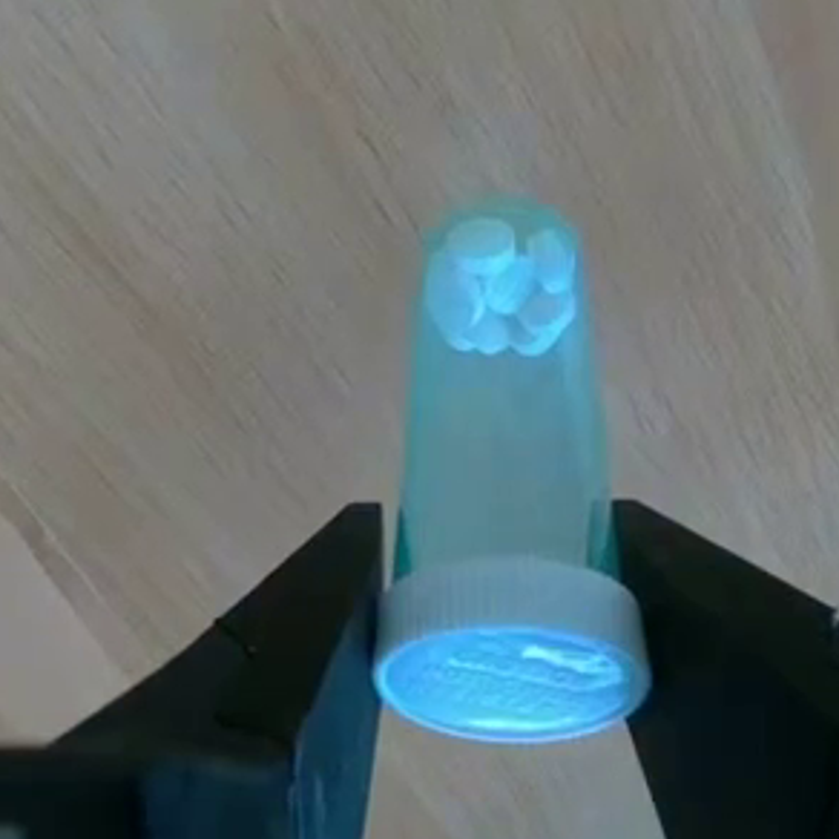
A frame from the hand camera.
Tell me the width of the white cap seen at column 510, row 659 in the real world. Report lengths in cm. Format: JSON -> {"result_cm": 2.4}
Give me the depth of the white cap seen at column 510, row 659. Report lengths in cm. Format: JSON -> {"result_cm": 8.4}
